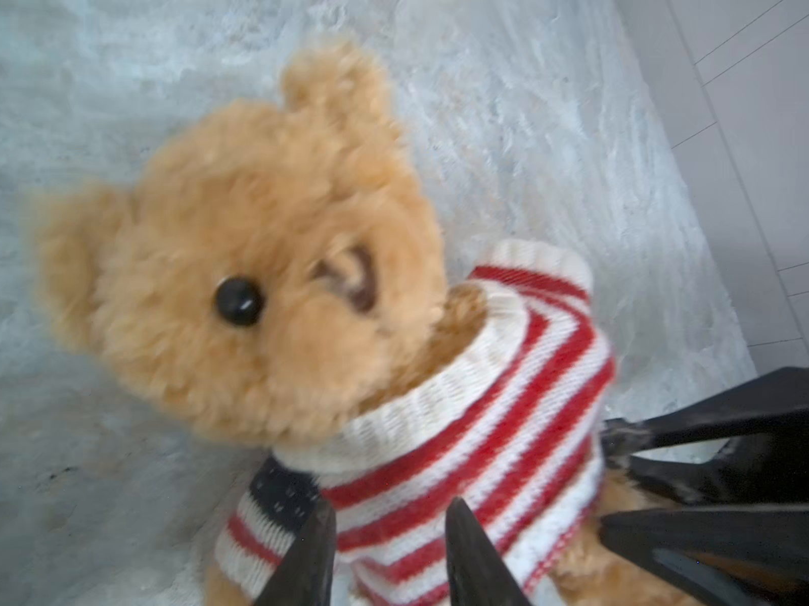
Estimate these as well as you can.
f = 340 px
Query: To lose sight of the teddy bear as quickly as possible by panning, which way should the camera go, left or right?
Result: right
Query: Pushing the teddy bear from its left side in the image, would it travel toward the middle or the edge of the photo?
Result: the middle
